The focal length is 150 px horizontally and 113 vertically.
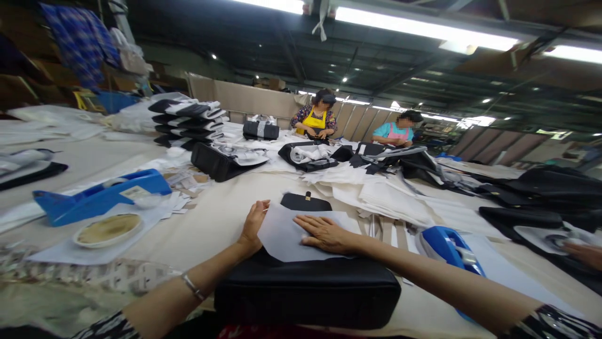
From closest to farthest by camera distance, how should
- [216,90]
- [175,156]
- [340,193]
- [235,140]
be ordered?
[340,193] → [175,156] → [235,140] → [216,90]

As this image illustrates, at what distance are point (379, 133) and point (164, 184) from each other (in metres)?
2.060

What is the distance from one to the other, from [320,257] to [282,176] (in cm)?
45.8

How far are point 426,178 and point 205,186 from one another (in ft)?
3.906

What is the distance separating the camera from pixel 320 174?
25.11 inches

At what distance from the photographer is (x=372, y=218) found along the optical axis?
20.73 inches

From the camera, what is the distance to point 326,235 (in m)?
0.324

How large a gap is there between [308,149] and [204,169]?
498mm

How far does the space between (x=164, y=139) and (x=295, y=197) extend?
0.844 metres

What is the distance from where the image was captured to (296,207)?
489mm

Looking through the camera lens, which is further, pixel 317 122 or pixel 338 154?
pixel 317 122

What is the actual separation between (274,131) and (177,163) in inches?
27.02

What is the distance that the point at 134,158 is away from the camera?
64.9 cm

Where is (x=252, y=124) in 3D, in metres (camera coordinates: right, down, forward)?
(-0.367, -0.427, 1.095)

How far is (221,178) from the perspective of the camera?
578 mm

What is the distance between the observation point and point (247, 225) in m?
0.314

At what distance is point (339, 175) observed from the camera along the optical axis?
61.9cm

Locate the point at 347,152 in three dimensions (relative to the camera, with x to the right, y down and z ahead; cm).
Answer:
(29.9, -13.8, 95.5)

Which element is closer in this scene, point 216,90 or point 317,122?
point 317,122

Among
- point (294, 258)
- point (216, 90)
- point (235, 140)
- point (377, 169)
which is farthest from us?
point (216, 90)

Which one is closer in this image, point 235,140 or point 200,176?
point 200,176

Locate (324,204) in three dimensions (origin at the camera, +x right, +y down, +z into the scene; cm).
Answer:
(8.7, 18.3, 56.1)

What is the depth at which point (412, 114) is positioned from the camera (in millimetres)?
1588
